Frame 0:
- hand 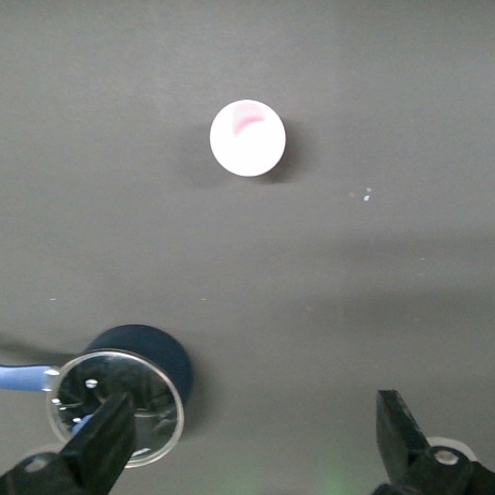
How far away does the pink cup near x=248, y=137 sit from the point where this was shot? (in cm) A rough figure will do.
I'd say 50 cm.

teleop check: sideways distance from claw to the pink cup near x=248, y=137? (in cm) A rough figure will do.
I'd say 3 cm to the left.

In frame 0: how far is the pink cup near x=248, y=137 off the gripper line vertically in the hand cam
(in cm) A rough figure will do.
You need 18 cm up.

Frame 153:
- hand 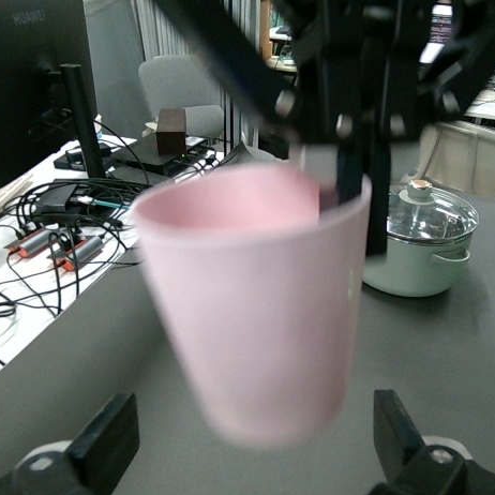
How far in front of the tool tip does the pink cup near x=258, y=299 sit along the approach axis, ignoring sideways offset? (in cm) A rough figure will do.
Around 2 cm to go.

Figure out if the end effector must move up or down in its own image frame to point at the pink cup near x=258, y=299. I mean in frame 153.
Up, toward the pink cup near x=258, y=299.

